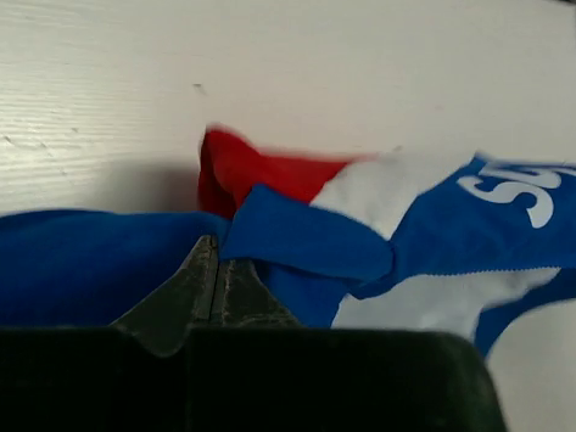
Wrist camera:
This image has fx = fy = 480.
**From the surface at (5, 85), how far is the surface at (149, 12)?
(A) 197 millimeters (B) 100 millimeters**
(B)

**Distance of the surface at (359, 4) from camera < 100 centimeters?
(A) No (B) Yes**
(B)

